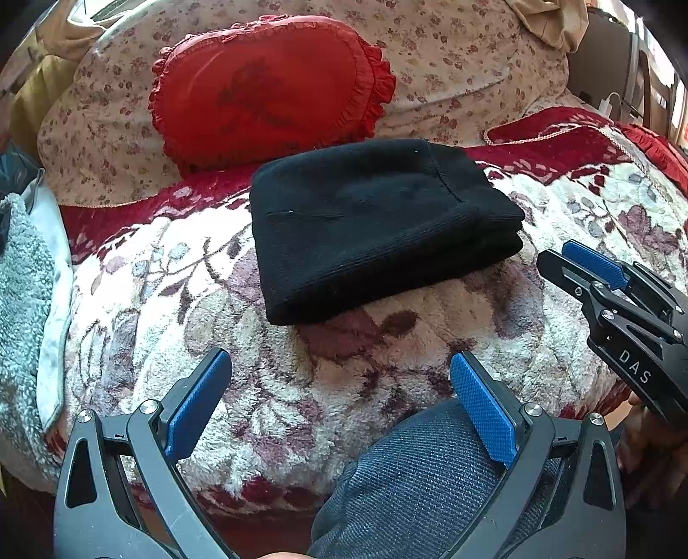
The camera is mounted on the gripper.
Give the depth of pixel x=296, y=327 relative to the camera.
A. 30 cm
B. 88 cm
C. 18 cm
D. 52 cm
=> C
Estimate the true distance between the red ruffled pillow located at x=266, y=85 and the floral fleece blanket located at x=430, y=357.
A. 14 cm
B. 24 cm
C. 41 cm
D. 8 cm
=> C
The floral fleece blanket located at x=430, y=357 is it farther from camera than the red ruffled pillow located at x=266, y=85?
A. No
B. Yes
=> A
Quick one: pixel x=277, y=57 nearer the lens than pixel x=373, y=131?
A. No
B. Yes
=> B
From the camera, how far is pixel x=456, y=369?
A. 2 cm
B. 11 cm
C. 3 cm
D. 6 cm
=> B
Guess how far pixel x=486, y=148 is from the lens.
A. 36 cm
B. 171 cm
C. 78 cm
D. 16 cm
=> A
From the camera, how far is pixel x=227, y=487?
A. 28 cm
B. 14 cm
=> B
